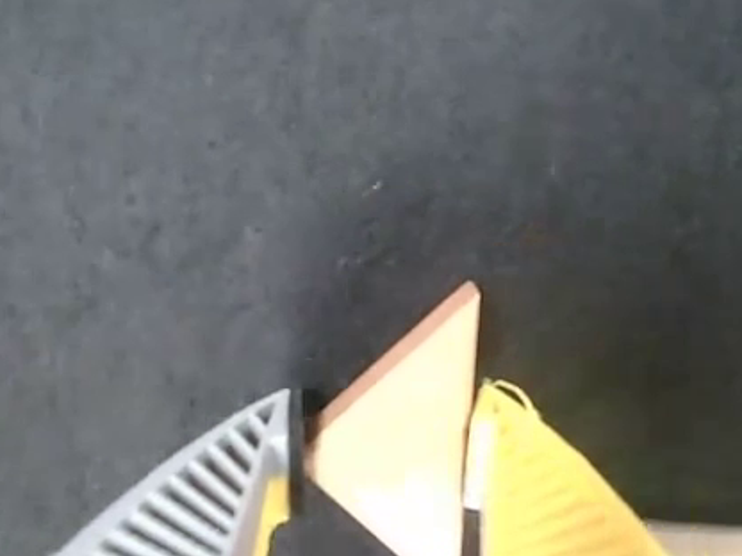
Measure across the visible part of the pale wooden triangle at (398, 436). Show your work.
True span ≈ 2.2 cm
Edges: (317, 430), (466, 442)
Span in pixels = √((466 - 317)² + (442 - 430)²) = 149 px
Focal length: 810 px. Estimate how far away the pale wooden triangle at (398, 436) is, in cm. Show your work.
Depth = focal length · true span / span in pixels = 810 · 2.2 / 149 = 12.0 cm
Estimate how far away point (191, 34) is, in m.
0.097
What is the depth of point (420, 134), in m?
0.101
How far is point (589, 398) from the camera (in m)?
0.116
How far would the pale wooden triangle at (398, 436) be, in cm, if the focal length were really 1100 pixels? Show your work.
Depth = focal length · true span / span in pixels = 1100 · 2.2 / 149 = 16.2 cm
